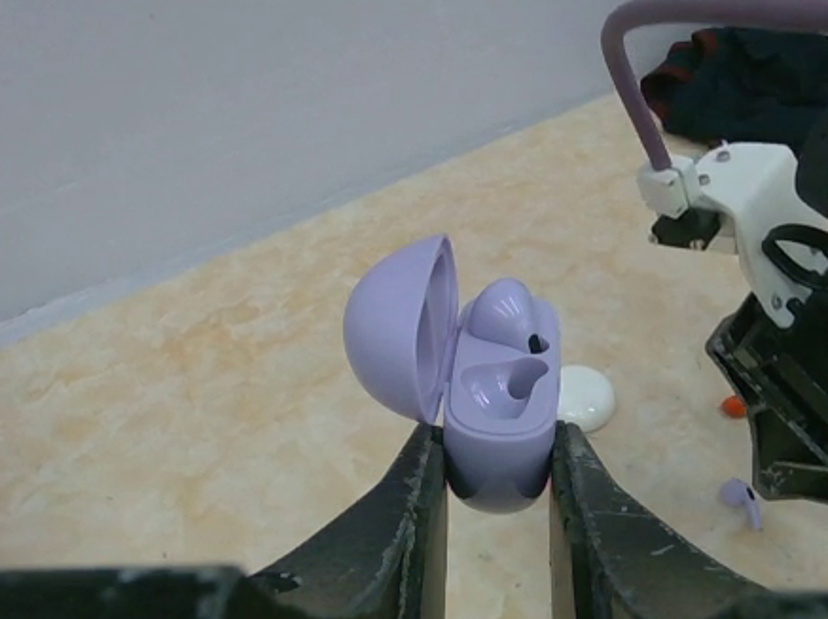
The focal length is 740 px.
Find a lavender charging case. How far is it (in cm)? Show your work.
Location: (419, 351)
Edges: (382, 259), (550, 454)
Span in pixels = √((550 − 382)² + (454 − 259)²) = 257 px
True span ≈ 4.5 cm
Depth = focal length × true span / span in pixels = 740 × 4.5 / 257 = 13.0 cm
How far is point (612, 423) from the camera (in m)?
0.473
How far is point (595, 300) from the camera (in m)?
0.562
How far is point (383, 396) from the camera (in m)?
0.123
